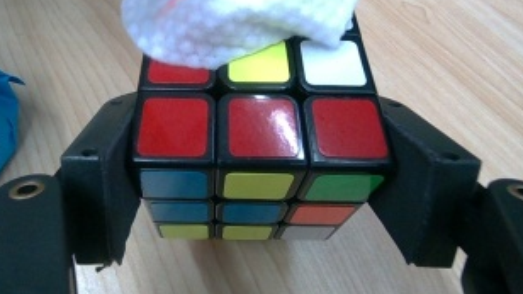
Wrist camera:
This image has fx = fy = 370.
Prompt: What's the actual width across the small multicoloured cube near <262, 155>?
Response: 48 millimetres

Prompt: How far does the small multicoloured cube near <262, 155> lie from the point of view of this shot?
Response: 68 millimetres

